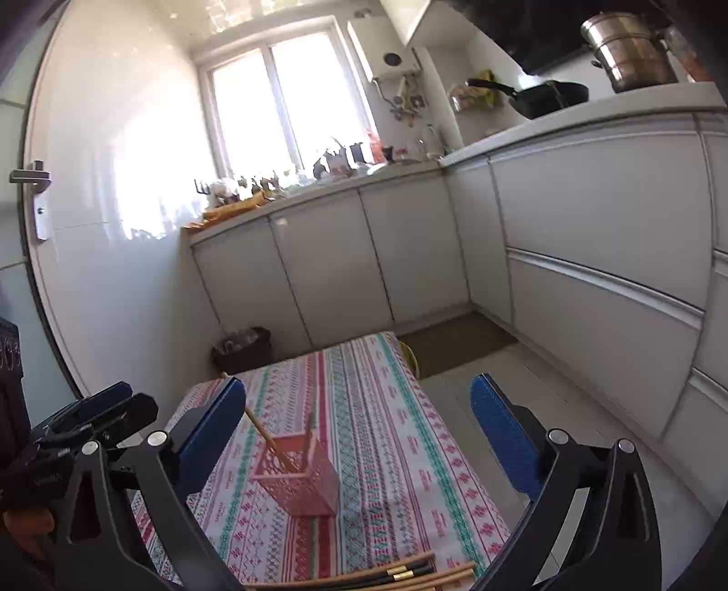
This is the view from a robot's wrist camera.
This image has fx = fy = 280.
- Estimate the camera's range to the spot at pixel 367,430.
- 17.3 in
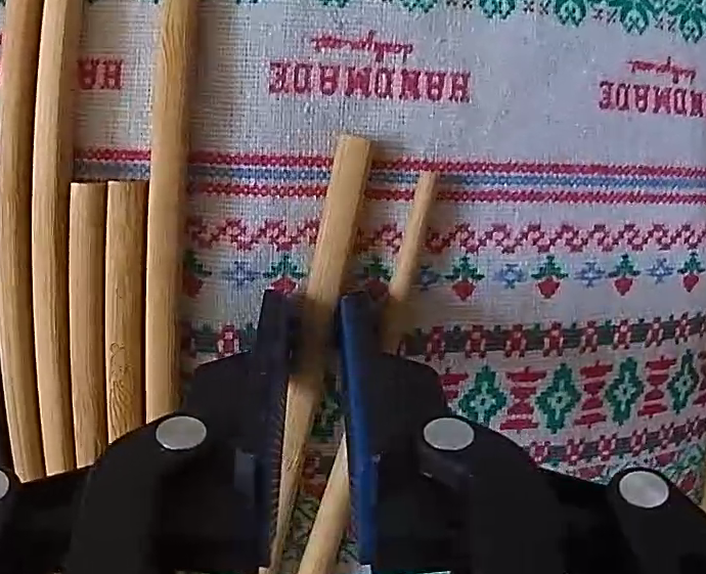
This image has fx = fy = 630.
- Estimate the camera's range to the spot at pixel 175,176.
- 4.7 in
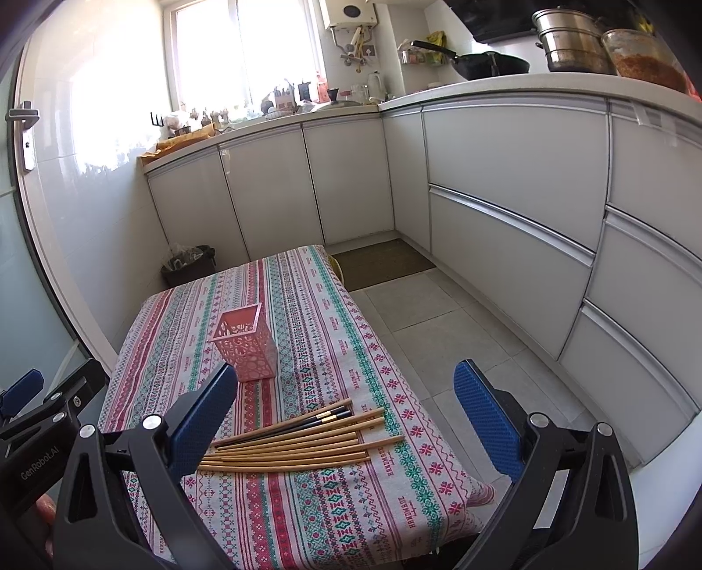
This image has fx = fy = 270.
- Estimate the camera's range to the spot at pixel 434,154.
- 35.1 in
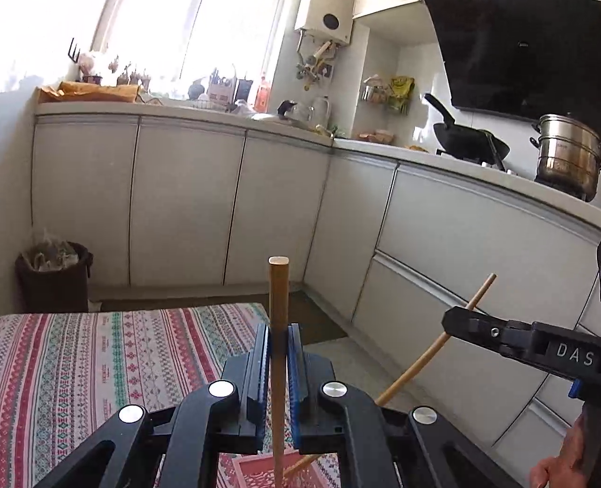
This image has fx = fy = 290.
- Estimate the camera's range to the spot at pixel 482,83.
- 39.3 in
